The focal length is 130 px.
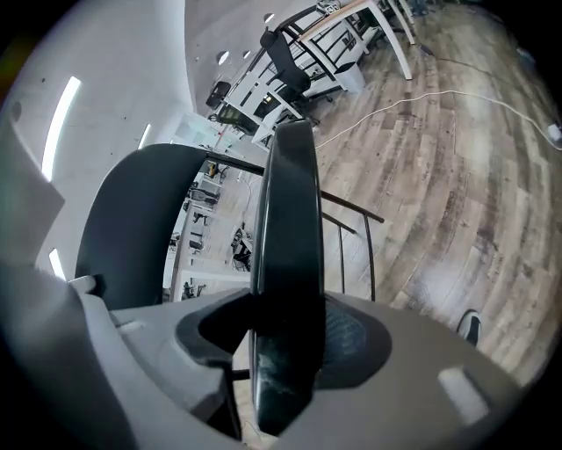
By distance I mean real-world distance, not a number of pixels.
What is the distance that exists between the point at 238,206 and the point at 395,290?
7.643 ft

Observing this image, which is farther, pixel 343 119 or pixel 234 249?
pixel 234 249

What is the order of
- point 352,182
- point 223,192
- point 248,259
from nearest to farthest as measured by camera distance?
point 352,182 < point 248,259 < point 223,192

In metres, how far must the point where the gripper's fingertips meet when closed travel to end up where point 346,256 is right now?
0.708

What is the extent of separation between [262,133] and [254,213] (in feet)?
3.194

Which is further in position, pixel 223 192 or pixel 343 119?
pixel 223 192

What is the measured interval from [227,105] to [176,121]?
4.397 meters

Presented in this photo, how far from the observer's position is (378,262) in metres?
0.557

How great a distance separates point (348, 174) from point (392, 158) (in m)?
0.300

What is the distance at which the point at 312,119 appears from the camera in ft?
4.026

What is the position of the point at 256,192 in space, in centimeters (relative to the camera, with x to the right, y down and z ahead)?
(-36.4, -46.6, 185.8)

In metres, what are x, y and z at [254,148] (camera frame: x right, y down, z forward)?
(-0.631, -1.729, 2.722)

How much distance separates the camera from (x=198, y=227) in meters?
4.738

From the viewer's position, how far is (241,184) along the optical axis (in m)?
2.575

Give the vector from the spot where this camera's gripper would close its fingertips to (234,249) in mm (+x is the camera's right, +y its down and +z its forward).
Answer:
(-556, 244, 1407)

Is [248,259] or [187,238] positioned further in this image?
[248,259]

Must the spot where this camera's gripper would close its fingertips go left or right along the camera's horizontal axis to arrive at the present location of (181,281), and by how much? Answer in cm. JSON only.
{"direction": "left", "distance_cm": 57.8}

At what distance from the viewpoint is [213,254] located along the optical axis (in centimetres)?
284.5

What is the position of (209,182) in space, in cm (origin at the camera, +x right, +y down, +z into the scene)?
(-246.2, -142.4, 404.6)

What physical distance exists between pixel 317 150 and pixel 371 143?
501mm

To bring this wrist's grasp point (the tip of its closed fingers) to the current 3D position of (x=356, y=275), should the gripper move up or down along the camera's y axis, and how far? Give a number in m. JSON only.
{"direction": "down", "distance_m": 0.218}

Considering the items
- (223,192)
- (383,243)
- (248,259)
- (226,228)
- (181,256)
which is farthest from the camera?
(223,192)

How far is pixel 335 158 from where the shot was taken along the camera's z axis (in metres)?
0.933

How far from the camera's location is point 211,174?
418.1cm

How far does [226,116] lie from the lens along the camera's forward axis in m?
1.221

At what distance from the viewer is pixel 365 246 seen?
2.068 feet

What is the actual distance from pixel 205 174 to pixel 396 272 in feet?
17.606
